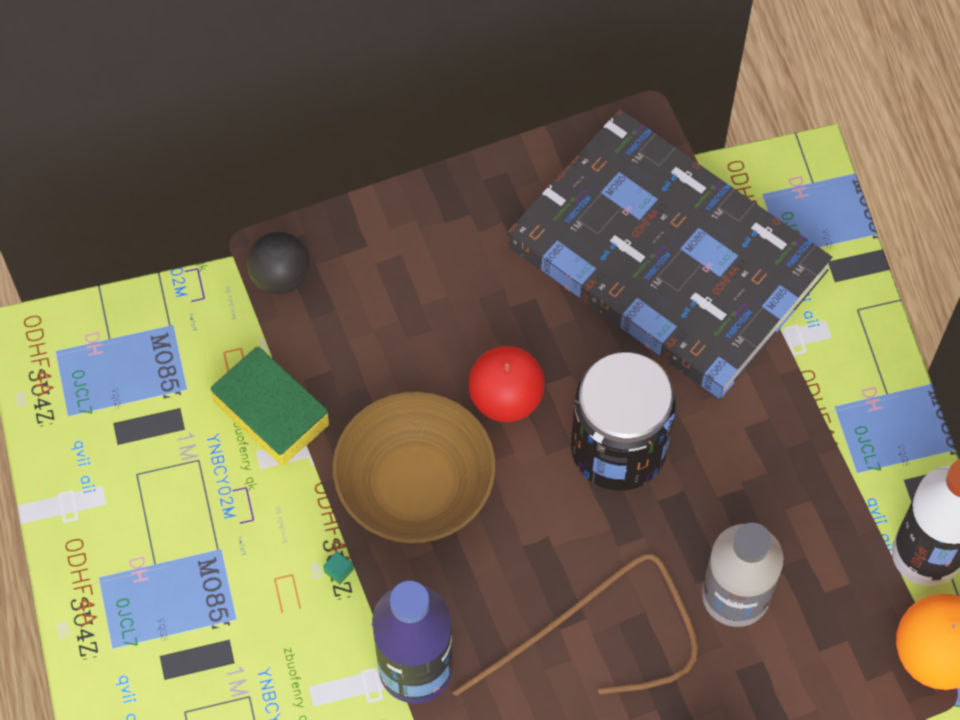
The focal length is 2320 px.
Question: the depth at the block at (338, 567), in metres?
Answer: 1.98

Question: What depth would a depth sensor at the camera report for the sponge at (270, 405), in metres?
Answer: 2.03

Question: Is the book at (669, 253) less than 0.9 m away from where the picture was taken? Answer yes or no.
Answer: no

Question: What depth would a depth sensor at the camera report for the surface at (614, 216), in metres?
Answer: 2.11

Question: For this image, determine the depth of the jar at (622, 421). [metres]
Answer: 1.93

